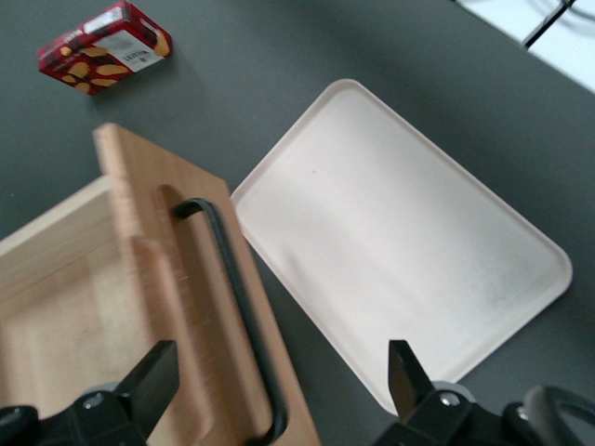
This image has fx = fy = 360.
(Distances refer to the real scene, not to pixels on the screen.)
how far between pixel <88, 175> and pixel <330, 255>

50.5 centimetres

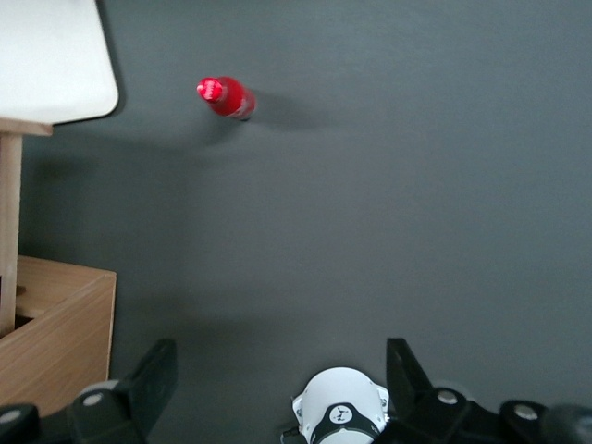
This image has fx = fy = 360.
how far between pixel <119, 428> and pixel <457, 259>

63.6 centimetres

